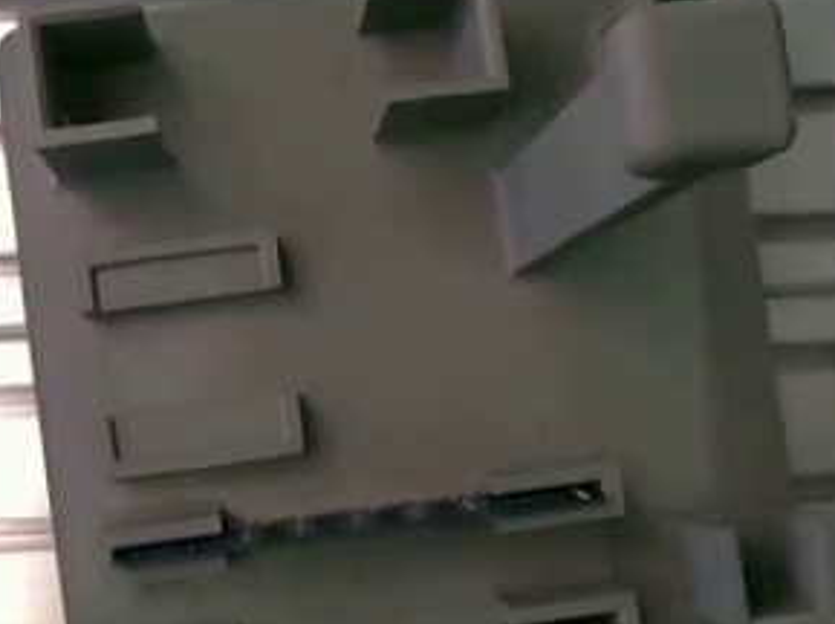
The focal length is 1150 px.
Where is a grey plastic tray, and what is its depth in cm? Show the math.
Location: (371, 455)
Edges: (37, 376), (757, 285)
Apparent size = sqrt((757 - 37)^2 + (376 - 285)^2) = 726 px
Real size ≈ 21.4 cm
Distance from the camera = focal length * real size / apparent size = 1150 * 21.4 / 726 = 33.9 cm
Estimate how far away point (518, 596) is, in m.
0.325
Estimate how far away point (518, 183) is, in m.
0.318
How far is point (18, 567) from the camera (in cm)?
33.7
